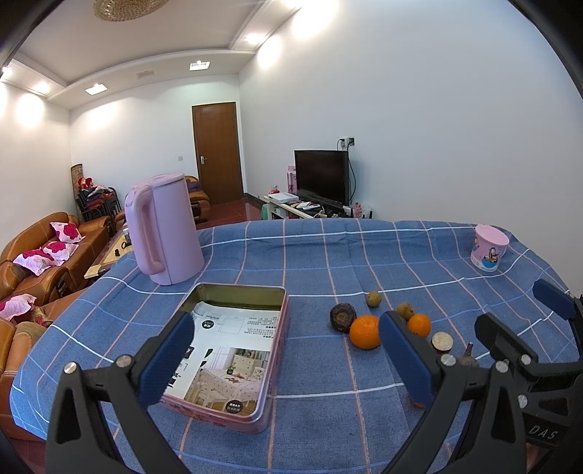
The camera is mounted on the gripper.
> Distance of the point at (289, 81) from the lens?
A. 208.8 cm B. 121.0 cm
A.
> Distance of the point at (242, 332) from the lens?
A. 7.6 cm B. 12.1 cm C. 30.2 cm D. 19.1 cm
C.
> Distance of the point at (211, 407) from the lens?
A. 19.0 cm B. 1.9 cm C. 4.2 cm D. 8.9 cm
A.
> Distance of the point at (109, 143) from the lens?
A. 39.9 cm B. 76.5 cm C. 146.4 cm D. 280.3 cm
D.
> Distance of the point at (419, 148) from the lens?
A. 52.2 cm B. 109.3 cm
B.
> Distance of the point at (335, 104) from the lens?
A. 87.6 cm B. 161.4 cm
B.
